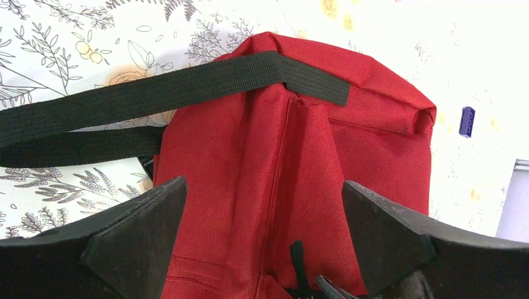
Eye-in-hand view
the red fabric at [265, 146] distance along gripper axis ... 50 millimetres
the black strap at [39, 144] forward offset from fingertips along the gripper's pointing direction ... 43 millimetres
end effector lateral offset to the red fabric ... 2 millimetres right
